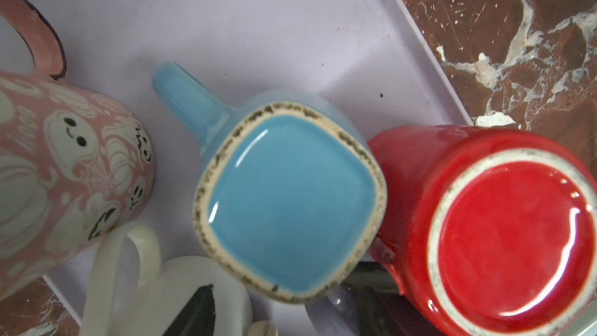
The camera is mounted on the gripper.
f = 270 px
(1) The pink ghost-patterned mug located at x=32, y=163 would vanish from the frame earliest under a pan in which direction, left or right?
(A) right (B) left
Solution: A
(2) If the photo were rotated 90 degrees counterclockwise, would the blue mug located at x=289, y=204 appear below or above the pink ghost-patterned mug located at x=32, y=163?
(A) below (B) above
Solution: B
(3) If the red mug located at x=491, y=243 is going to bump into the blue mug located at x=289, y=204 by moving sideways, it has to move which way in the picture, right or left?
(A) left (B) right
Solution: A
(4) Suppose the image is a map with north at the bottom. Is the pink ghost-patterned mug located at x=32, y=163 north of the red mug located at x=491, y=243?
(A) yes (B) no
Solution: B
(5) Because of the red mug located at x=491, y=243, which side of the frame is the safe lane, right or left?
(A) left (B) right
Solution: A
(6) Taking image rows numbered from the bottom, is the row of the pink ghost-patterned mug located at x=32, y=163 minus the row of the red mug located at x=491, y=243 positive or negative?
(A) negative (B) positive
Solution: B
